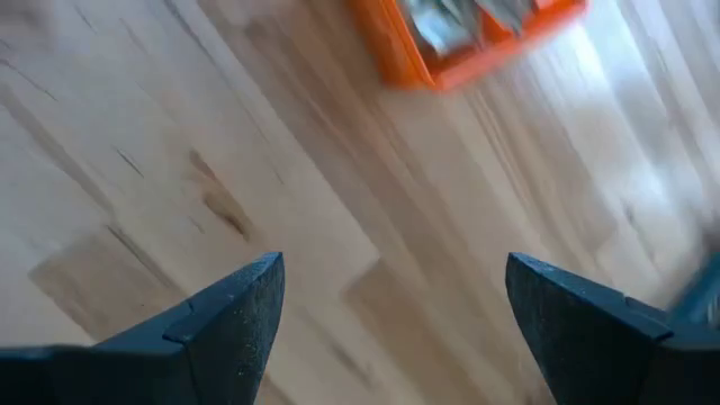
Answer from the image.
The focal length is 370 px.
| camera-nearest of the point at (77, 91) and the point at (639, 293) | The point at (77, 91) |
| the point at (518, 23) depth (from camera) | 0.208 m |
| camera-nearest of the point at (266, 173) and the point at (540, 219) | The point at (266, 173) |
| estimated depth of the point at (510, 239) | 0.247 m |
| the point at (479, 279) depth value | 0.239 m |
